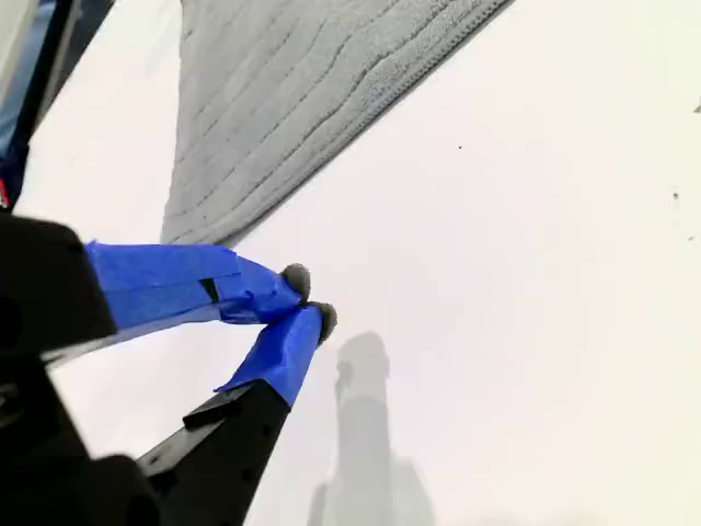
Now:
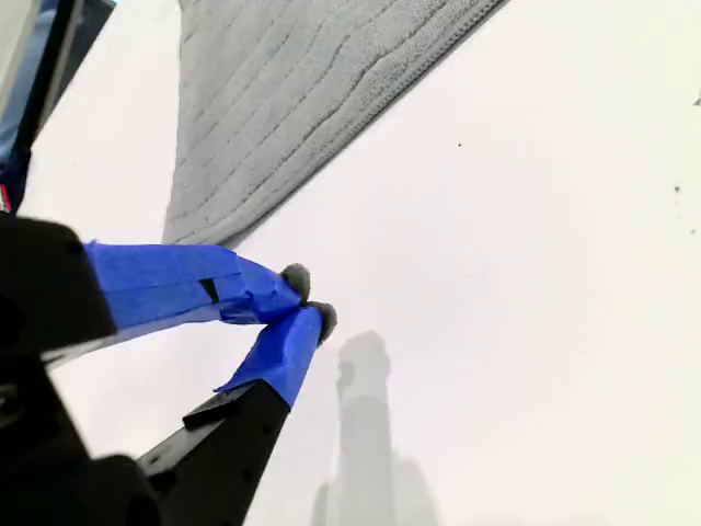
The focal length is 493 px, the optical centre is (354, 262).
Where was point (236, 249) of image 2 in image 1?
[235, 248]
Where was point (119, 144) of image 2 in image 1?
[118, 140]
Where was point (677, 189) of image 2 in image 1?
[675, 195]
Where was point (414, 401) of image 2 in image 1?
[413, 402]
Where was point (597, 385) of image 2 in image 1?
[595, 388]
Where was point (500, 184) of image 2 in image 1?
[500, 187]
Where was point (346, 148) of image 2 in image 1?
[347, 148]
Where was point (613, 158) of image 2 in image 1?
[613, 162]
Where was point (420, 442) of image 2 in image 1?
[418, 442]
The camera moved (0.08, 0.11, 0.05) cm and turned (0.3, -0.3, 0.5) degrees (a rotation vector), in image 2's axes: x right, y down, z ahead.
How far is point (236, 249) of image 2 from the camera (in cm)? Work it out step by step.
Same point in image 1: (235, 248)
Lens distortion: small
Without the rotation = (235, 248) rotated by (-0.3, 0.3, -0.5) degrees = (238, 252)
Shift in y = 252 - 249 = 3 px, too small to triangulate
Depth ~ 23.0 cm
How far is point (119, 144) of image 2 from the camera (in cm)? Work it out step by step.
Same point in image 1: (118, 140)
Lens distortion: small
Without the rotation = (118, 140) rotated by (-0.3, 0.3, -0.5) degrees = (120, 145)
Shift in x = 120 - 119 = 1 px, too small to triangulate
Depth ~ 37.3 cm
